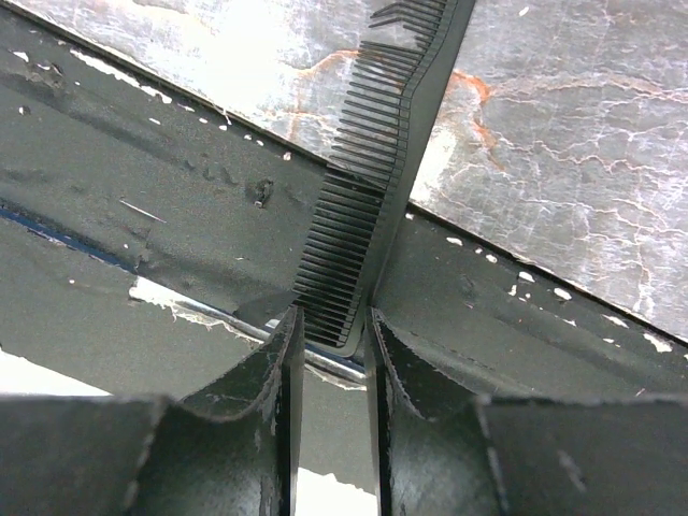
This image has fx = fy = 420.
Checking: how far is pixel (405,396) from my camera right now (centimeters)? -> Depth: 7.4 centimeters.
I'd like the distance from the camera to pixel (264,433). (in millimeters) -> Depth: 67 millimeters.
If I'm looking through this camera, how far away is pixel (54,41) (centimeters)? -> Roughly 12.5 centimeters.
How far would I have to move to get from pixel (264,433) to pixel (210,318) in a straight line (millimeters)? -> Close to 90 millimeters.
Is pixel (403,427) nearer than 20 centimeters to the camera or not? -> yes
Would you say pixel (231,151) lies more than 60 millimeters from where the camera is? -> yes
